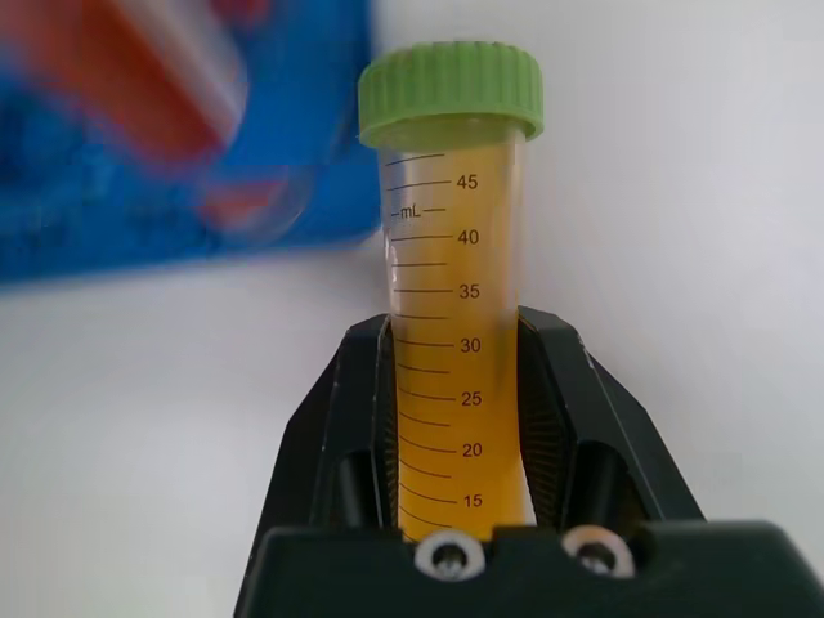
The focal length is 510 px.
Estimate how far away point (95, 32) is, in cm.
9.7
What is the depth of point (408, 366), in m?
0.094
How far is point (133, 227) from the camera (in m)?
0.152
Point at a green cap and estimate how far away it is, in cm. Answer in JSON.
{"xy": [425, 80], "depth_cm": 8.0}
